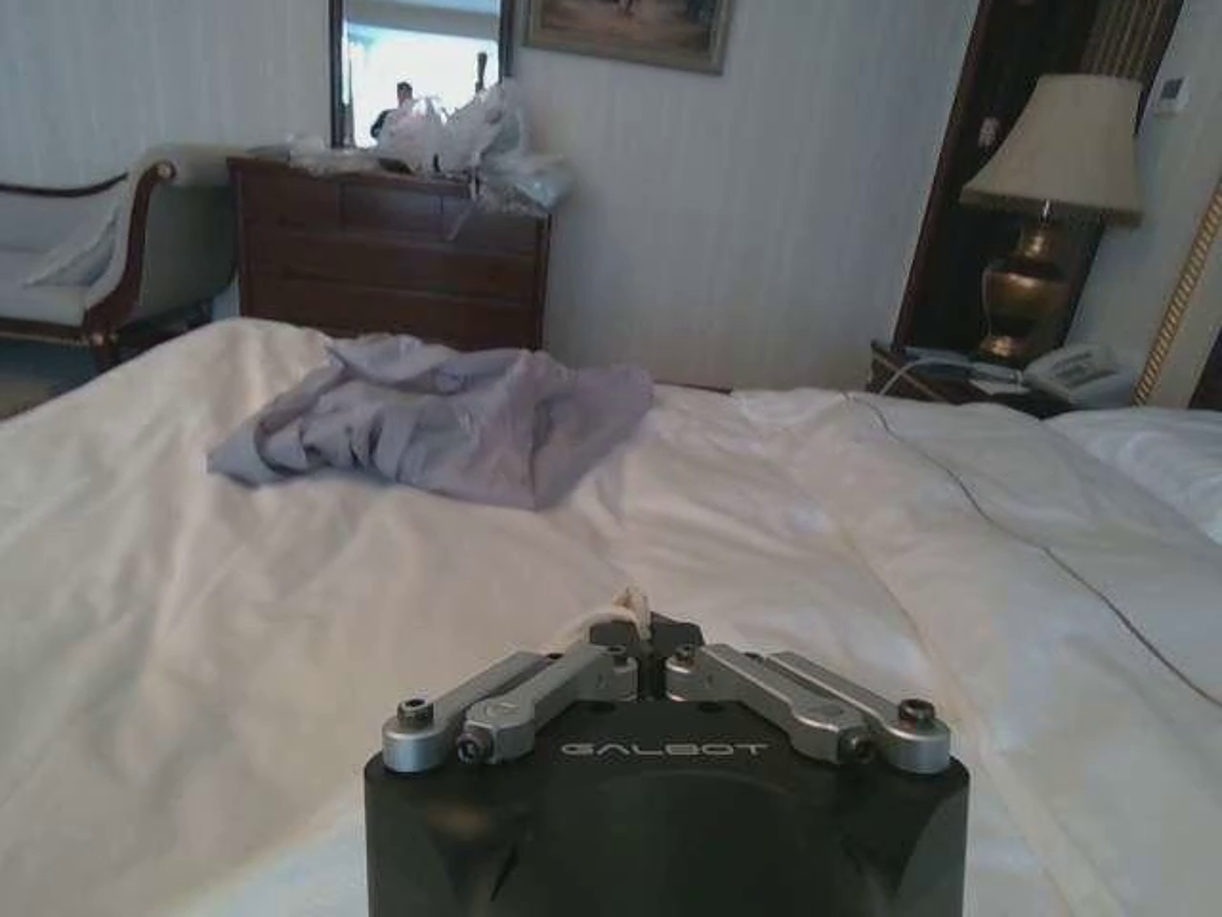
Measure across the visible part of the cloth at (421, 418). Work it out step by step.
Actual span ≈ 49.7 cm
Edges: (267, 405), (624, 436)
Apparent span = √((624 - 267)² + (436 - 405)²) = 358 px
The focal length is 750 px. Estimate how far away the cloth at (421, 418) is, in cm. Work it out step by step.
Distance from the camera = focal length · actual span / apparent span = 750 · 49.7 / 358 = 104.1 cm
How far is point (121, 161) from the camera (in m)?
3.095
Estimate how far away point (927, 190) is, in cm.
317.9
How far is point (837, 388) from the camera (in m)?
3.505
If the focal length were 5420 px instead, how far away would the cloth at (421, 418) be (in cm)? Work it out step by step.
Distance from the camera = focal length · actual span / apparent span = 5420 · 49.7 / 358 = 752.4 cm
